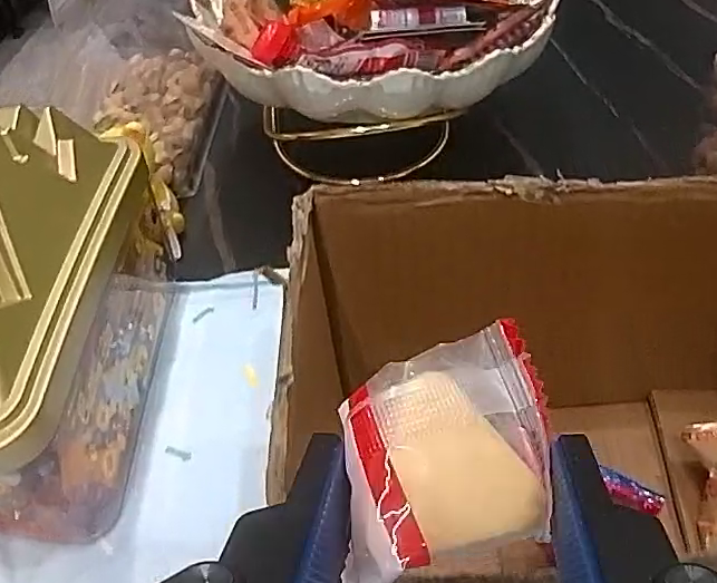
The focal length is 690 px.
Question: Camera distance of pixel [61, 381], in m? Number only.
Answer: 0.279

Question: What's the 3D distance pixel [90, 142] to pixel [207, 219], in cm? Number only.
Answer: 15.0

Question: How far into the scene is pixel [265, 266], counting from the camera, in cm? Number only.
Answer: 44.3

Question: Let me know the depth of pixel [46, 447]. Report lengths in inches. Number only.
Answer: 10.4

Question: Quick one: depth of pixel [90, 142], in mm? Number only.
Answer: 350

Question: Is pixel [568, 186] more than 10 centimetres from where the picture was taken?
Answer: Yes

